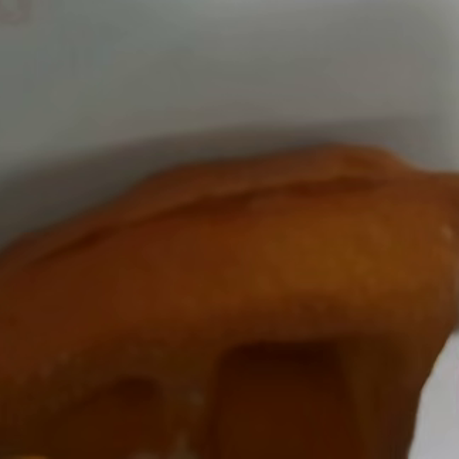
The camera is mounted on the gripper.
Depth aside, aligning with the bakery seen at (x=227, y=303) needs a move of 0.8 cm right and 2.1 cm up.
